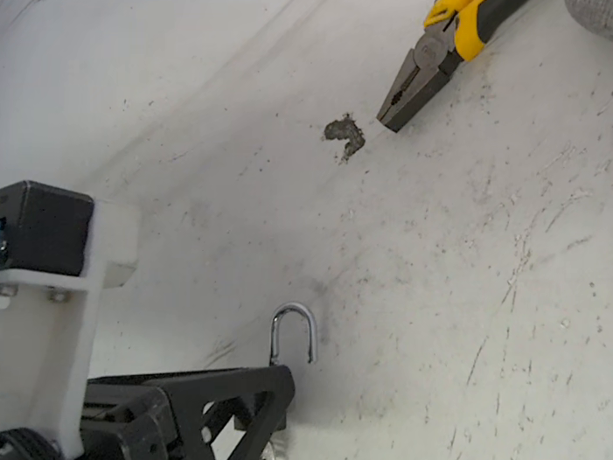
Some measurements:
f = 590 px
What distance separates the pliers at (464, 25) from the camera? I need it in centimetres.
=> 27.3 cm
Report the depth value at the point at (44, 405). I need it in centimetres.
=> 24.3 cm
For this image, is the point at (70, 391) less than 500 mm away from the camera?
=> yep
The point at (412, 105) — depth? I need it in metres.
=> 0.296 m
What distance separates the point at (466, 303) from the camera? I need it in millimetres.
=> 268 mm
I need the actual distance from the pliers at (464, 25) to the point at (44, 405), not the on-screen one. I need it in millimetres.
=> 226 mm
